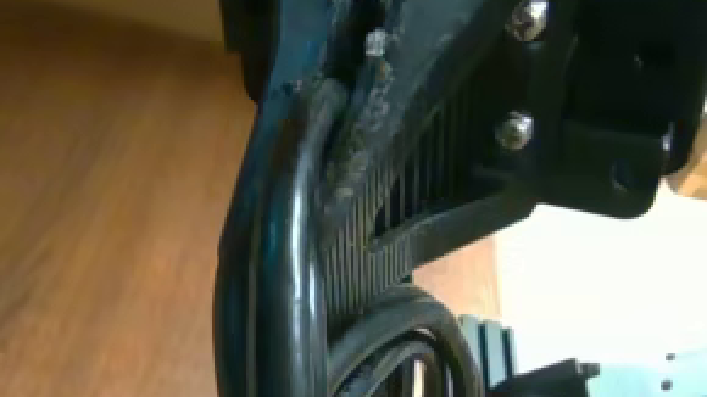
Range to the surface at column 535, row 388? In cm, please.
approximately 43.2 cm

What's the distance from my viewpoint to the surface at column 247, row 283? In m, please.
approximately 0.075 m

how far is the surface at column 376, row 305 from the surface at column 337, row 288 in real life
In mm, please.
approximately 14 mm

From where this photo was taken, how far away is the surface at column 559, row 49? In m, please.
approximately 0.145 m

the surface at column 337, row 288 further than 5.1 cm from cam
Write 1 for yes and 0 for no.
1

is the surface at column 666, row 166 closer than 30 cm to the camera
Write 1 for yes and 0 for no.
1

